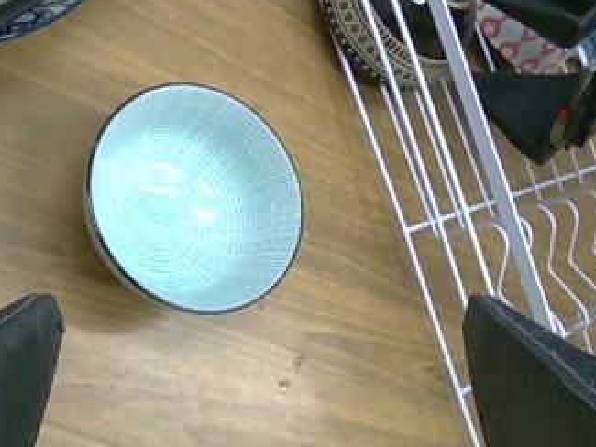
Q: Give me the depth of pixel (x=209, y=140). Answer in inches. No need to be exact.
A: About 15 inches
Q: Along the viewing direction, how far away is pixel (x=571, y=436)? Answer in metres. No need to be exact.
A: About 0.09 metres
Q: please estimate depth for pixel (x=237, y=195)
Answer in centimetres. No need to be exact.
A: About 39 centimetres
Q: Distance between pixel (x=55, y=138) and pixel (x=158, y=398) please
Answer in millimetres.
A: About 143 millimetres
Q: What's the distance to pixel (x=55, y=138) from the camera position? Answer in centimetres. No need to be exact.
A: About 36 centimetres
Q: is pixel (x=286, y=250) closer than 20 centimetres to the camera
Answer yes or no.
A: No
